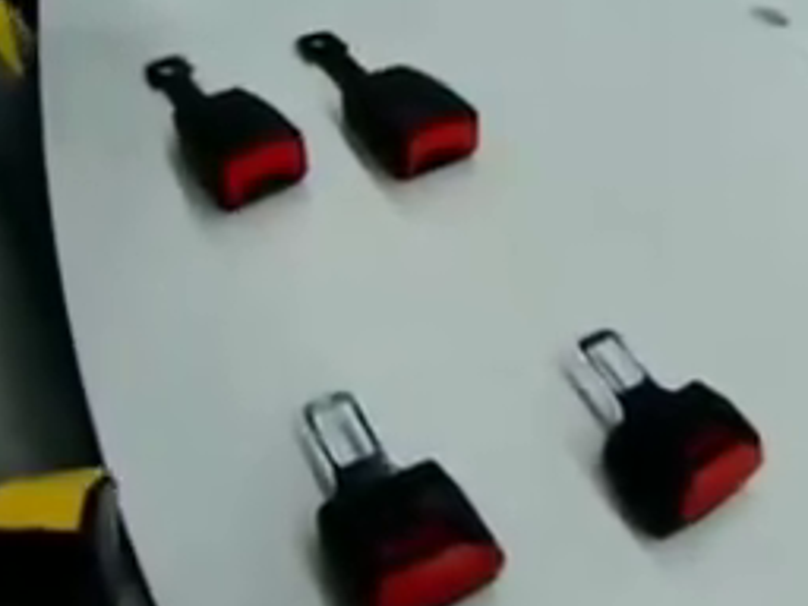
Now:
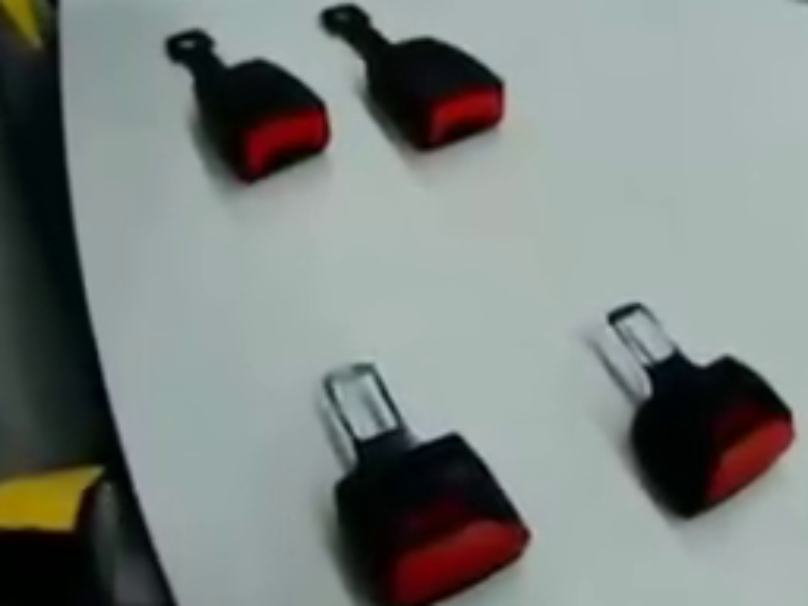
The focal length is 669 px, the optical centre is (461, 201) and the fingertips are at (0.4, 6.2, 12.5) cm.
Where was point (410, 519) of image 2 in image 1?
[389, 543]
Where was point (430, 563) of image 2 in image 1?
[411, 584]
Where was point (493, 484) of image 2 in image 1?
[469, 508]
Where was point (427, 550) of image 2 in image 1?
[408, 572]
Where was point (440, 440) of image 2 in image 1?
[417, 466]
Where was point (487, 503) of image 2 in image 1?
[463, 526]
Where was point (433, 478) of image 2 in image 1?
[412, 502]
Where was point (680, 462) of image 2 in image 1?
[652, 484]
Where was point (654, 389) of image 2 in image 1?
[626, 415]
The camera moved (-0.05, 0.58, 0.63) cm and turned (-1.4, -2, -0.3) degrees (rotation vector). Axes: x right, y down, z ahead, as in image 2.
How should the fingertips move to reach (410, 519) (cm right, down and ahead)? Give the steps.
Same point in image 1: (389, 543)
Lens distortion: too large to triangulate
Depth ~ 17.9 cm
Right of the camera ~ -1.5 cm
Down from the camera ~ 9.3 cm
Offset = (right, down, depth) - fingertips = (-1.5, 9.3, 17.9) - (0.4, 6.2, 12.5) = (-1.9, 3.1, 5.4) cm
If I closed now, would that point be between the fingertips? no
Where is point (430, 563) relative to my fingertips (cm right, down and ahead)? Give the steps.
Same point in image 1: (411, 584)
Lens distortion: too large to triangulate
Depth ~ 17.4 cm
Right of the camera ~ -0.9 cm
Down from the camera ~ 10.5 cm
Offset = (right, down, depth) - fingertips = (-0.9, 10.5, 17.4) - (0.4, 6.2, 12.5) = (-1.3, 4.3, 4.9) cm
If I closed now, would that point be between the fingertips? no
